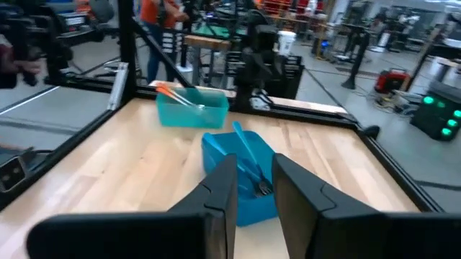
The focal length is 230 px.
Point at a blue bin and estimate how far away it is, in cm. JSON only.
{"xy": [178, 115], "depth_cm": 61.0}
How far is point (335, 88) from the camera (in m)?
4.13
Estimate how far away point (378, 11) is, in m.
4.26
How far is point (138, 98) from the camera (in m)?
0.75
